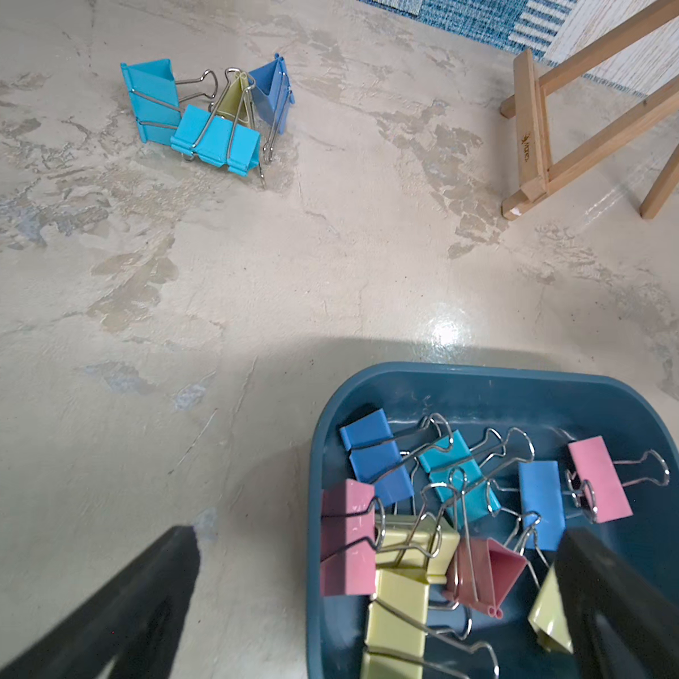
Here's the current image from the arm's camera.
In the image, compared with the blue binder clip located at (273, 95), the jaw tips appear lower.
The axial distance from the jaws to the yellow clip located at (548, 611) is 6.5 centimeters.
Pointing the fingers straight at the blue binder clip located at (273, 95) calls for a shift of 8.1 centimeters left and 10.6 centimeters up.
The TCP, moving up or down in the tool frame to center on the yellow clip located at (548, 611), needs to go 14.9 centimeters down.
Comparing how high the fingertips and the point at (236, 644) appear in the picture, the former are higher.
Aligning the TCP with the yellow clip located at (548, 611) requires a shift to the right.
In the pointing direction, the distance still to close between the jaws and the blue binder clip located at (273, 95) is 26.6 centimeters.
